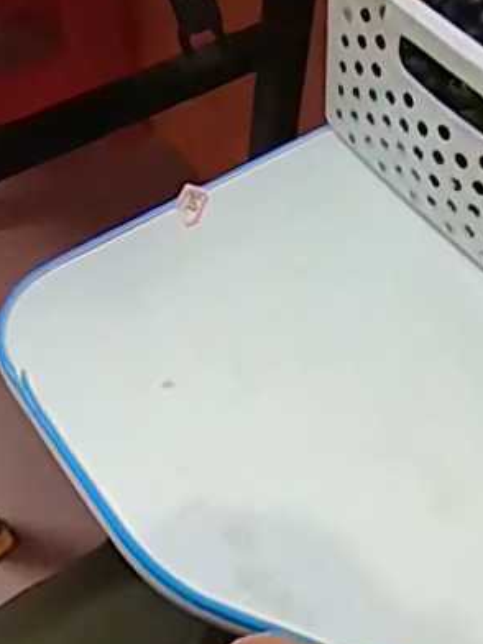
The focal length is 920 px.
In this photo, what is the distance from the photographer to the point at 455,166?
371mm

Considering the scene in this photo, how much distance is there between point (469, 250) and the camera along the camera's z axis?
0.395 metres

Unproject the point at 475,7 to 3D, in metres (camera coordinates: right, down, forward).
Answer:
(0.111, -0.150, 0.421)

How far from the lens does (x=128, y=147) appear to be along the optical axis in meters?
0.836

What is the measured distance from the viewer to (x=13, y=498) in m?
1.005

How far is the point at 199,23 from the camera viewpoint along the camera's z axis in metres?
0.666

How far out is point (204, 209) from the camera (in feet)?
1.390

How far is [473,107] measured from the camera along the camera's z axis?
36.7 centimetres

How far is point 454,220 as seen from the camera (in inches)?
15.53

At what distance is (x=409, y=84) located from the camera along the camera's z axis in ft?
1.219
